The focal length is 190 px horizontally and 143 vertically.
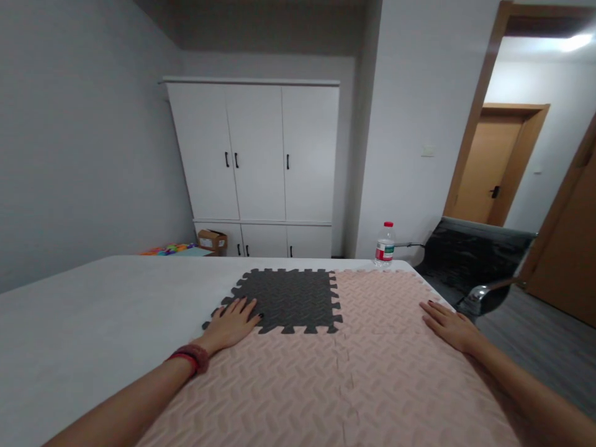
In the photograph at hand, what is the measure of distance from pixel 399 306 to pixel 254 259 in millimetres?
579

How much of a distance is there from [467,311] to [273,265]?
78.4cm

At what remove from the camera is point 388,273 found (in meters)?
0.651

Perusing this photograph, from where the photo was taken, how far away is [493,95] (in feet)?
7.230

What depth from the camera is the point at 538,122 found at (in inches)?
75.52

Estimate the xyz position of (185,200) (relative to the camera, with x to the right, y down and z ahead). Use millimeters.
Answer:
(-874, -245, 1664)

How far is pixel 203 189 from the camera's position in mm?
1617

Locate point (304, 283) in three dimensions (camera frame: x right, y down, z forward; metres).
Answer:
(0.025, 0.250, 0.620)

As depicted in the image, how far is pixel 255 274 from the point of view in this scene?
2.304ft

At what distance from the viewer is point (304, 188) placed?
144.4cm

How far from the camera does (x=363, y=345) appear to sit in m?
0.372

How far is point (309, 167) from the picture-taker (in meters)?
1.356

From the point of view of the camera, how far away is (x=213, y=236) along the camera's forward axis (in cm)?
157.4

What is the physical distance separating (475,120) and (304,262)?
1474 millimetres

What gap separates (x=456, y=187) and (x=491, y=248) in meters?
0.682

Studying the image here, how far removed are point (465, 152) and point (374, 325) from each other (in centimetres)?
150.6

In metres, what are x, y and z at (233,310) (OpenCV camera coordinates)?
(-0.147, 0.270, 0.487)

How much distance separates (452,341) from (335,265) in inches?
17.20
